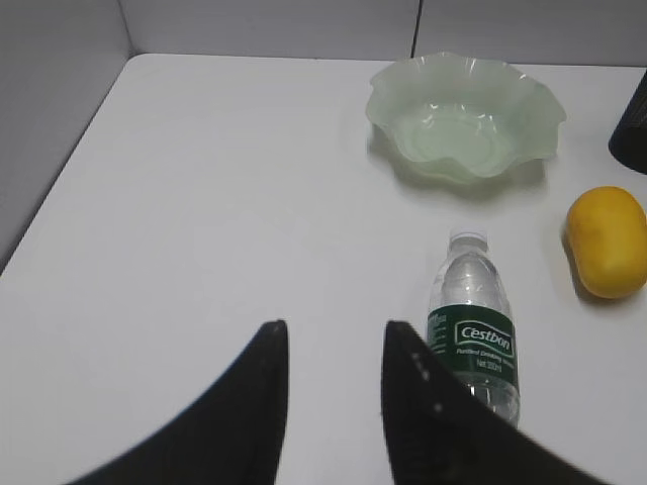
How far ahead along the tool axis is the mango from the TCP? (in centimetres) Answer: 29.6
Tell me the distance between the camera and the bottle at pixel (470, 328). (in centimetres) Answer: 34.2
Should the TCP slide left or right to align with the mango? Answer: right
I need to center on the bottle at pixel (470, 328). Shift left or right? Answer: right
